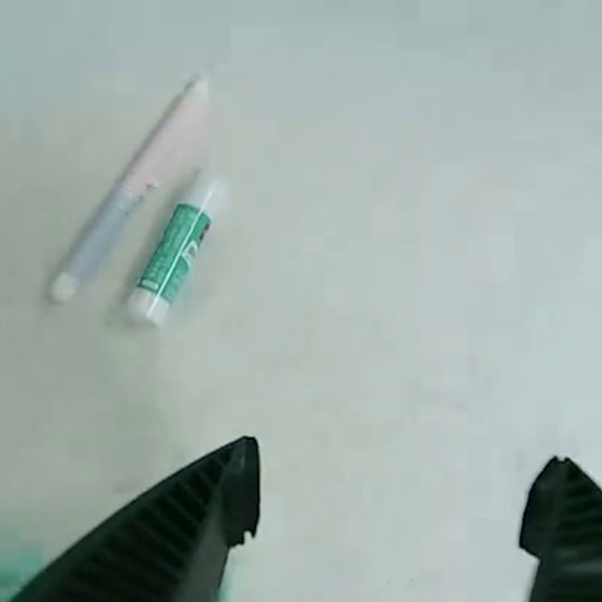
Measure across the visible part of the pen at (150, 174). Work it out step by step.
Actual size ≈ 13.4 cm
Edges: (62, 302), (207, 92)
Size in pixels = √((207 − 62)² + (302 − 92)²) = 255 px
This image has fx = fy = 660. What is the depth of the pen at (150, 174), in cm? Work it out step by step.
Depth = focal length × actual size ÷ size in pixels = 660 × 13.4 ÷ 255 = 34.7 cm
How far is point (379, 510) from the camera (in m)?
0.327
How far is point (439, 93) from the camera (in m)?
0.365
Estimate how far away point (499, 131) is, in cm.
36.5
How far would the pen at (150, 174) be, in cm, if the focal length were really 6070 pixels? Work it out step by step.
Depth = focal length × actual size ÷ size in pixels = 6070 × 13.4 ÷ 255 = 319.0 cm
